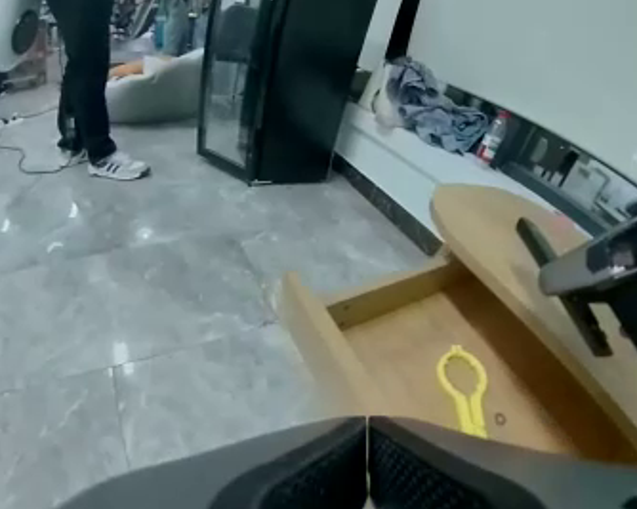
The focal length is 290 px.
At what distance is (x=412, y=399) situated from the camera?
26.9cm

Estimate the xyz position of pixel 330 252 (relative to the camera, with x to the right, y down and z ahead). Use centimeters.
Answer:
(4.3, -0.7, 101.0)

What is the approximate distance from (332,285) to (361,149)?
0.841 meters

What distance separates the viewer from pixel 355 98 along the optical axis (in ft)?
4.585

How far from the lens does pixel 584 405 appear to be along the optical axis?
246mm

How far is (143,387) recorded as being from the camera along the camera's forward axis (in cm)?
52.0

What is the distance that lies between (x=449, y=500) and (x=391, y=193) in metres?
1.304

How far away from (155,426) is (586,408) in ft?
2.321

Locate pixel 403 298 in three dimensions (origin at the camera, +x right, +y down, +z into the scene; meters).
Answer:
(0.108, 0.056, 0.350)

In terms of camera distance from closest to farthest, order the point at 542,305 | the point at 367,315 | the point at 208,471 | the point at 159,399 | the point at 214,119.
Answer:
the point at 208,471, the point at 542,305, the point at 367,315, the point at 159,399, the point at 214,119

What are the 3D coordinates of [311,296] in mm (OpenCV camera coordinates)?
(-7, 39, 266)

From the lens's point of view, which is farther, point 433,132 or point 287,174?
point 287,174

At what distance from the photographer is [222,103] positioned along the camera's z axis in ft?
3.838

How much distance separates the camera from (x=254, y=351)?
2.115 ft

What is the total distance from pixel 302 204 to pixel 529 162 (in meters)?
1.072

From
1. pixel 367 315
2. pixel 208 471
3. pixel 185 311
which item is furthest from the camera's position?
pixel 185 311

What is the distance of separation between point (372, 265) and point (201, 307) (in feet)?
1.897

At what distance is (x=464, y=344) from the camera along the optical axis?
0.326 meters

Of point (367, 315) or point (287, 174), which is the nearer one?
point (367, 315)

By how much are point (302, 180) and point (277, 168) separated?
14.7 cm

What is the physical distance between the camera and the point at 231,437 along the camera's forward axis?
1.578 ft

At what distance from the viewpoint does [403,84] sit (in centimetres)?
103.2

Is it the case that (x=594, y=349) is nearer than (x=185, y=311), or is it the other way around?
(x=594, y=349)
